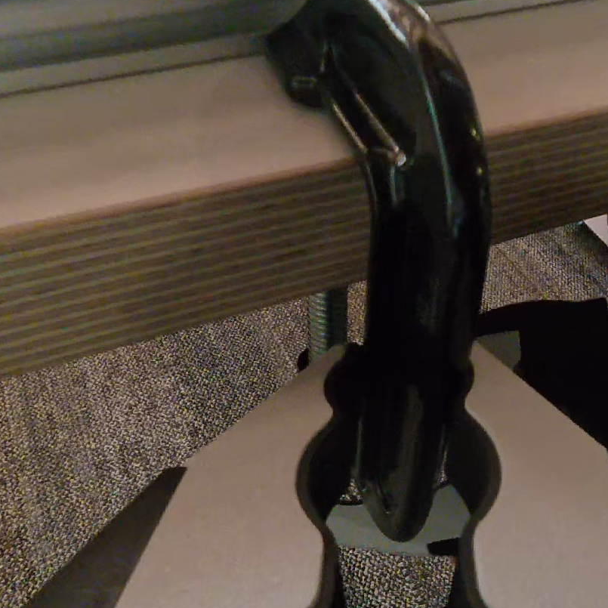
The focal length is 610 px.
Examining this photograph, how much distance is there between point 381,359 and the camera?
0.117 meters

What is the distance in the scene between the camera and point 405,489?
12.9 cm

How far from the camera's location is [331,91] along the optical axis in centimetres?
12.5

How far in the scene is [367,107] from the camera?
0.115m

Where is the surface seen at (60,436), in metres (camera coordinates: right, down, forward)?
(-0.348, 0.208, 0.946)

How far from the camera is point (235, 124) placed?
130mm

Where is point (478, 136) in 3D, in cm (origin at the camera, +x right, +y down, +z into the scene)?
(2.7, -2.4, 9.2)

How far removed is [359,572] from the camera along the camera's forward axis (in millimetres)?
748

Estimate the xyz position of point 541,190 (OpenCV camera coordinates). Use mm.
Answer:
(57, -25, 141)

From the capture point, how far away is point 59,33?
138 mm

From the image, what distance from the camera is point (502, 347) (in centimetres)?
22.1

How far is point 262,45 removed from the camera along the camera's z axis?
0.493 ft
